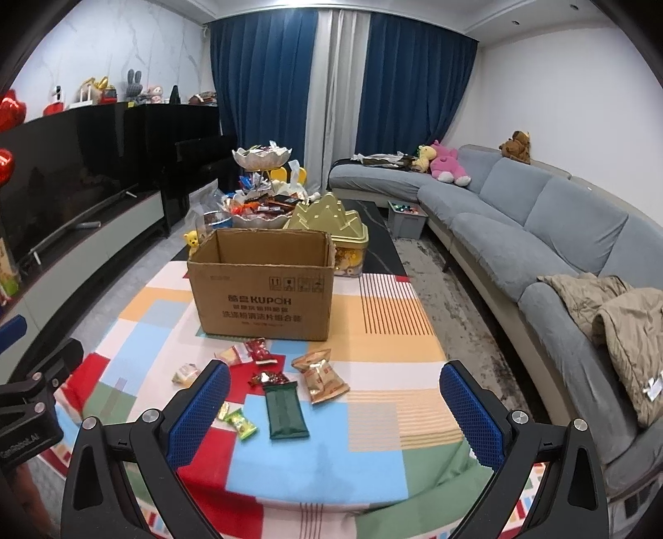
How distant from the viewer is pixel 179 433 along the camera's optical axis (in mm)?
61

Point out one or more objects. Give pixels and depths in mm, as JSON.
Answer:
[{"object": "grey sofa", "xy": [539, 232], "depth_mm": 1188}, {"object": "red packet", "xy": [259, 351], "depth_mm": 397}, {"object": "gold tin", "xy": [332, 224], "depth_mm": 580}, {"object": "dark green bar", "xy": [286, 410], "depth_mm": 323}]

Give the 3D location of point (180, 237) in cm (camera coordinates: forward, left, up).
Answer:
(171.8, 122.0, 37.8)

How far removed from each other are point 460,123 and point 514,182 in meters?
1.410

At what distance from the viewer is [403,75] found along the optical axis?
2.019 m

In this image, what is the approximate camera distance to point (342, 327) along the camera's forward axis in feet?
1.610

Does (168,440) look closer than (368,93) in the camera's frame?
Yes

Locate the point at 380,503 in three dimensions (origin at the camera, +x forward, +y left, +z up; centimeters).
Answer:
(22.4, -5.5, -26.5)

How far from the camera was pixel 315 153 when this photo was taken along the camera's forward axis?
99.04 inches

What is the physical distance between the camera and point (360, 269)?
0.637 meters

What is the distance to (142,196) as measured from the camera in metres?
1.368

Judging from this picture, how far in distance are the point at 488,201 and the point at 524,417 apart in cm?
219.7

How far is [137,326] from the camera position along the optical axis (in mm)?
421

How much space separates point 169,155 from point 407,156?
6.878 ft

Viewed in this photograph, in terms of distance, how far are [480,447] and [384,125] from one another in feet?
9.793

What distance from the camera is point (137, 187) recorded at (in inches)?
56.83

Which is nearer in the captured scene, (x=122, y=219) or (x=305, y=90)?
(x=122, y=219)

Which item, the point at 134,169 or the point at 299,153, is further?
the point at 299,153
